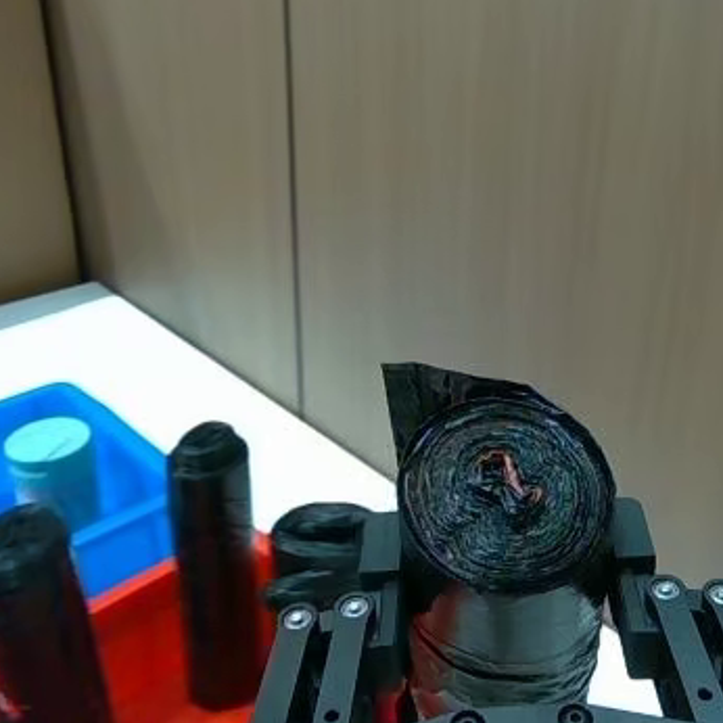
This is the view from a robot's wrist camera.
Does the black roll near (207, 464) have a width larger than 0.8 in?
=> yep
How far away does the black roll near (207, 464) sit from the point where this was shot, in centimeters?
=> 38.4 cm
